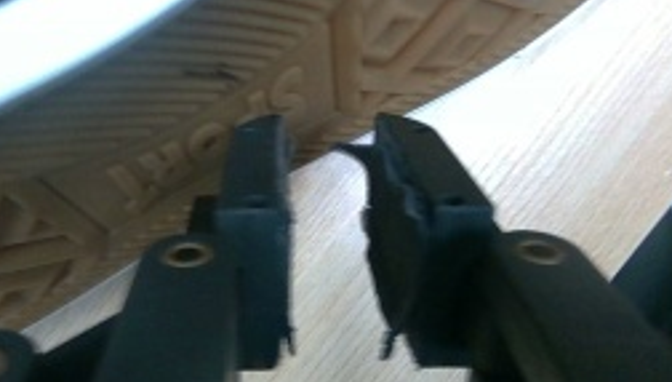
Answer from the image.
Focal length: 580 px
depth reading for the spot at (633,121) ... 15.9cm
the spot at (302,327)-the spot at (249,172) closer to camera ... the spot at (249,172)
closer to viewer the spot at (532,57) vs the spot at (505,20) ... the spot at (505,20)
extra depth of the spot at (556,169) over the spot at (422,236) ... 7.4cm
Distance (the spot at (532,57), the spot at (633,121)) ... 3.4cm
